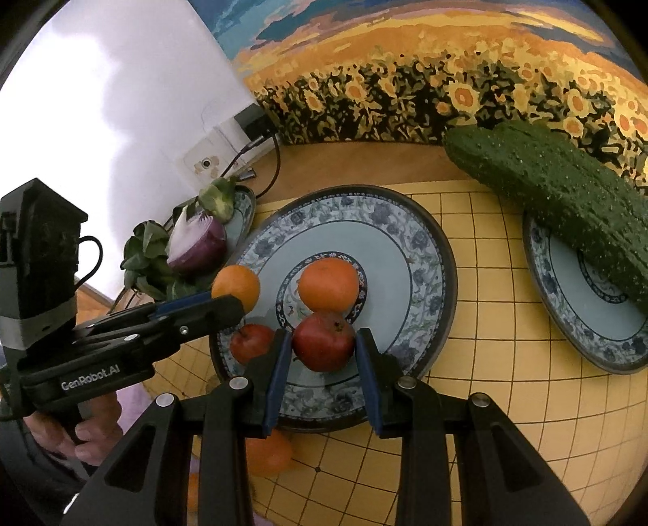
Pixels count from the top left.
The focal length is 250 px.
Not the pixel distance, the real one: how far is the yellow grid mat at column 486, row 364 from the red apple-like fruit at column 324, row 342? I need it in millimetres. About 86 mm.
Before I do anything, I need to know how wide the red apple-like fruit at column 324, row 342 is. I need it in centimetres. About 3.0 cm.
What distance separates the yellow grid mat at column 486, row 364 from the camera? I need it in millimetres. About 103 mm.
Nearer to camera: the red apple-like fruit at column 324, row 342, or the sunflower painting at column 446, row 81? The red apple-like fruit.
